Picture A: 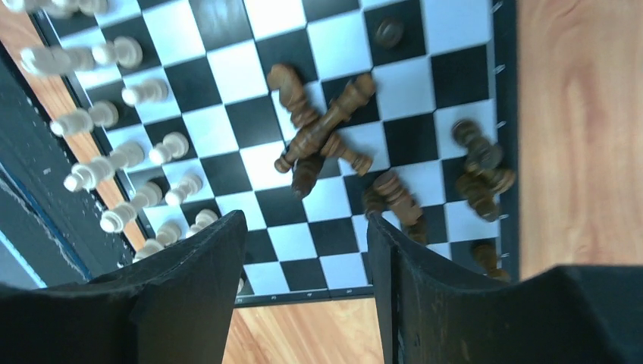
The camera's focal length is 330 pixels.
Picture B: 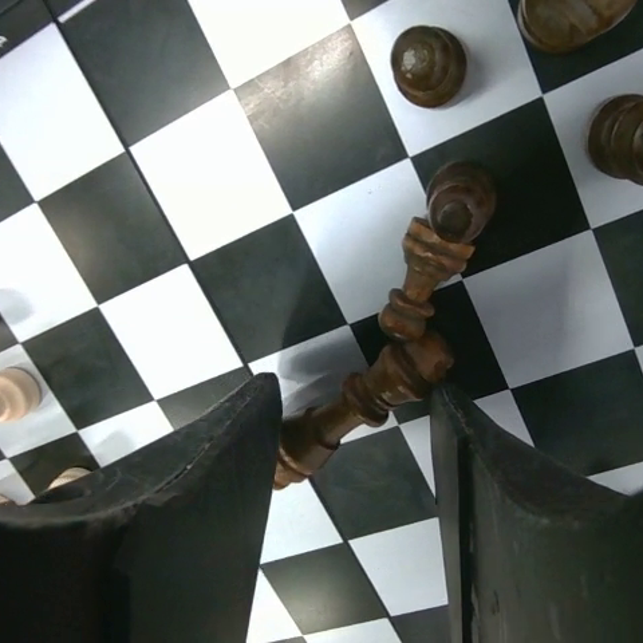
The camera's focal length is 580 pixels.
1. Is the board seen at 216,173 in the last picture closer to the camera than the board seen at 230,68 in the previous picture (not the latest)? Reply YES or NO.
YES
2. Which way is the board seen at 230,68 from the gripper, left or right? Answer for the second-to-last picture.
Left
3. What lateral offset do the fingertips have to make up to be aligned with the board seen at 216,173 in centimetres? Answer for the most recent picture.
Left 3.4 centimeters
